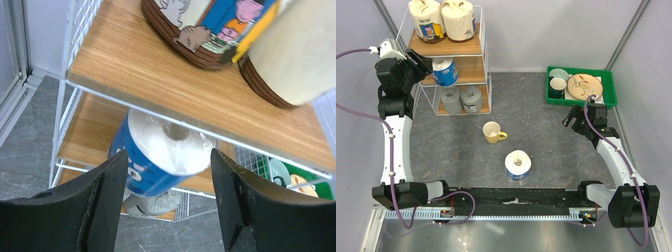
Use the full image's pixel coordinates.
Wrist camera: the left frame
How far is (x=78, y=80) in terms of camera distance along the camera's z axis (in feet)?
0.450

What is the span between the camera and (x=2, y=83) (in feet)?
1.678

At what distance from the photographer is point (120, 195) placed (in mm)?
127

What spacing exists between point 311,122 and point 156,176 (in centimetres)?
20.5

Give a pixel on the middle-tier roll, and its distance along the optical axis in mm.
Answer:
(158, 154), 206 mm

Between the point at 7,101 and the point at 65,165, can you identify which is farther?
the point at 7,101

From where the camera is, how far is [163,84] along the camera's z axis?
166 mm

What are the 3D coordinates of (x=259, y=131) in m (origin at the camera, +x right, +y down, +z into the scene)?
(0.086, 0.005, 0.196)

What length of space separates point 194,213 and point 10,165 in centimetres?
46.1

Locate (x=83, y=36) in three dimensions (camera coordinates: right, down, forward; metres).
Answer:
(-0.059, -0.062, 0.146)

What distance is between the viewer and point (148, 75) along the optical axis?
16.3 cm

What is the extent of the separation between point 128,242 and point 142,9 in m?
0.473

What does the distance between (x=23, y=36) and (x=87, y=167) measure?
1.323 feet

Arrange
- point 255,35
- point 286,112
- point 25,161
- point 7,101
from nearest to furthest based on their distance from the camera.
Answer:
1. point 255,35
2. point 286,112
3. point 25,161
4. point 7,101

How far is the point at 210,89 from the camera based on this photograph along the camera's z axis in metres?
0.192

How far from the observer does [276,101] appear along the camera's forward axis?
22.8 centimetres

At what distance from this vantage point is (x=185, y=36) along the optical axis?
6.83 inches

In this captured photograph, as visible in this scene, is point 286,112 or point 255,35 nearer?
point 255,35
